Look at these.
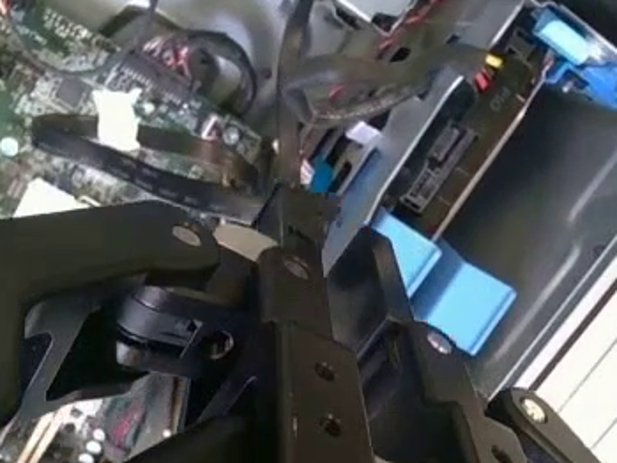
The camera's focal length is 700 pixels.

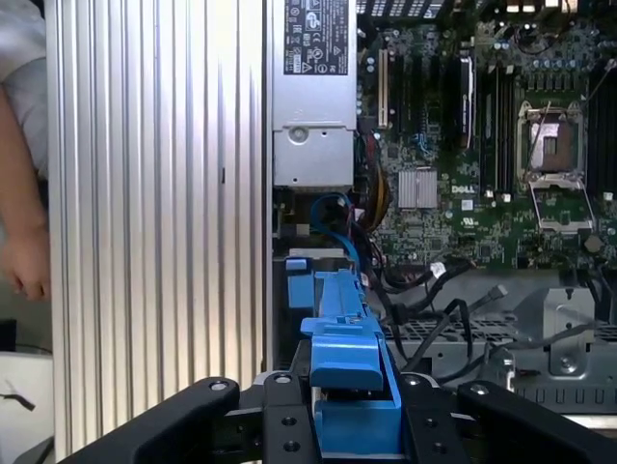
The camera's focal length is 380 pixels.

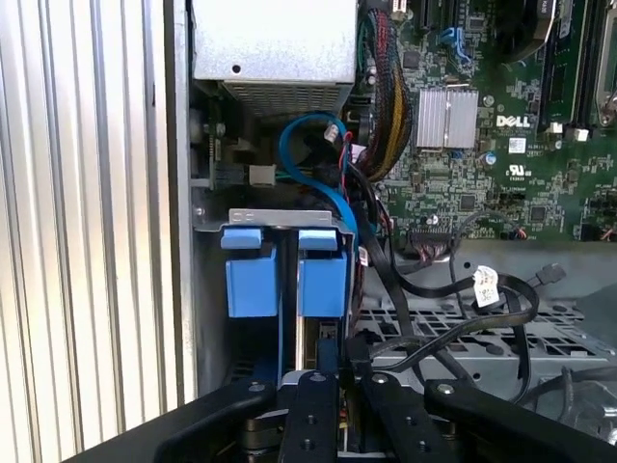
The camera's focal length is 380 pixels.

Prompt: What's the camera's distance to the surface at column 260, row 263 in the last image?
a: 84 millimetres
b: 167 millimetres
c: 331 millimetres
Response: b

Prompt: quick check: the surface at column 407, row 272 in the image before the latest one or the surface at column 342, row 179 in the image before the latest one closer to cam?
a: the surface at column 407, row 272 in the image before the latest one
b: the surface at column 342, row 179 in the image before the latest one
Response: b

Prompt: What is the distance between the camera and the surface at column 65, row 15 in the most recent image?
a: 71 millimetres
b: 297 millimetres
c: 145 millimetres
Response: b

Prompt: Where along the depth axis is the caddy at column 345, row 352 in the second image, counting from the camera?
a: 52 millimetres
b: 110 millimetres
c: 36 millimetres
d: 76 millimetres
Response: b

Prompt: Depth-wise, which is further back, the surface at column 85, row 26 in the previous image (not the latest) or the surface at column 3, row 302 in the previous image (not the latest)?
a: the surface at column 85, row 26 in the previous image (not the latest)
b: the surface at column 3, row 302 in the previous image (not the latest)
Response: b

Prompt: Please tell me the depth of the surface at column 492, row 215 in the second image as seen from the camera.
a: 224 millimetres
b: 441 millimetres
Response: b

